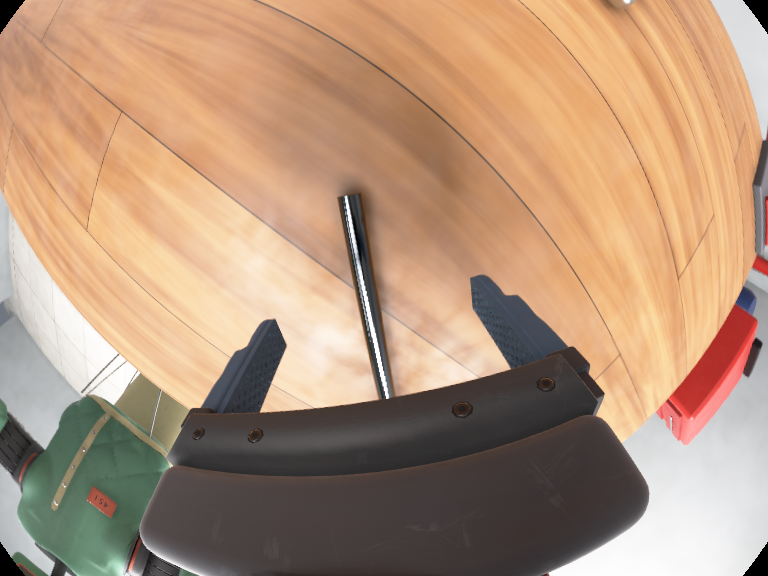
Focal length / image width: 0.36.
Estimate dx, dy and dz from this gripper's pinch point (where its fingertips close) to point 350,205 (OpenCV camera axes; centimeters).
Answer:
(-1.4, -6.4, 0.9)

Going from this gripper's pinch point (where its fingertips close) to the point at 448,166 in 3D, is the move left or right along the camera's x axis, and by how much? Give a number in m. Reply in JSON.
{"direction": "right", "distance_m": 0.049}

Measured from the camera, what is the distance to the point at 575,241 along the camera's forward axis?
190 mm

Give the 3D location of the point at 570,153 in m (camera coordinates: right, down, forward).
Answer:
(0.142, -0.103, 0.161)

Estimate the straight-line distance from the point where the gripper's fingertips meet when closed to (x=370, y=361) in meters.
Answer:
0.076

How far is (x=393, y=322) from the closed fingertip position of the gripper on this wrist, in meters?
0.065

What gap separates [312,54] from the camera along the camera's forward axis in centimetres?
13.2

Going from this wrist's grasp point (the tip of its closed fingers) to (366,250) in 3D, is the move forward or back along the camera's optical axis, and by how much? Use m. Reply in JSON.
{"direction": "forward", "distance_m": 0.023}

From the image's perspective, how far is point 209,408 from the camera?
8.2cm

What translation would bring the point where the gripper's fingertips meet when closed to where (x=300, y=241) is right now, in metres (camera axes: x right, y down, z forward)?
(-0.052, -0.047, 0.033)

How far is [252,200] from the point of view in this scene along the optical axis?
0.171 metres

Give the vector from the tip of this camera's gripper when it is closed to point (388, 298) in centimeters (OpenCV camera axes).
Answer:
(0.9, -0.7, 5.3)

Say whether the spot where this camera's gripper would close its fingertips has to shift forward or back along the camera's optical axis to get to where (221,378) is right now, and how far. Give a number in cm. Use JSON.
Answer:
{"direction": "back", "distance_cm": 4.8}

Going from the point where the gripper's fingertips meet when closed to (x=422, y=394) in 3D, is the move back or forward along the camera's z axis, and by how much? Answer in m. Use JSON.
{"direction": "back", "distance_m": 0.090}

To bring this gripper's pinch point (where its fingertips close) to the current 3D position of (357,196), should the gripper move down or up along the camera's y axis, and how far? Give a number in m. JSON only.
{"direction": "up", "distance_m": 0.070}

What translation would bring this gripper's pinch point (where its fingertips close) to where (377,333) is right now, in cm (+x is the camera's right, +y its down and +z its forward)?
(0.1, 1.9, 4.7)

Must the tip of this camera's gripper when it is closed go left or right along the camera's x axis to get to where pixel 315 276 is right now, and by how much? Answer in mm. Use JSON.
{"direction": "left", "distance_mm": 43}

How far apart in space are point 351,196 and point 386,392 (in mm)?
158
